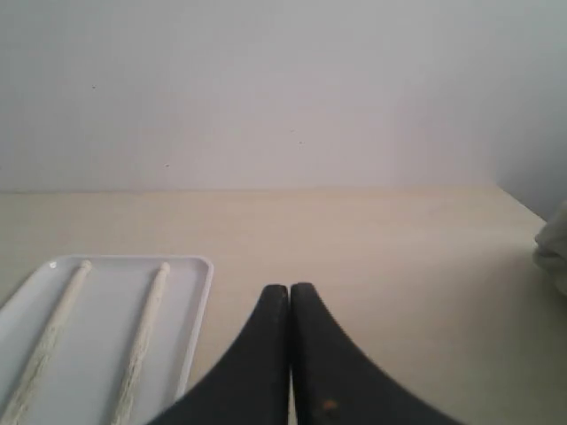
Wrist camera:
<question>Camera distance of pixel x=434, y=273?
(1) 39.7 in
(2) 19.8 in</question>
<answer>(2)</answer>
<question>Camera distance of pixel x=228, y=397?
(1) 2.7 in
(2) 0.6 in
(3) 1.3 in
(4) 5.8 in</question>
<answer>(1)</answer>
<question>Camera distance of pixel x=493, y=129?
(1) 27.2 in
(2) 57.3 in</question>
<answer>(1)</answer>
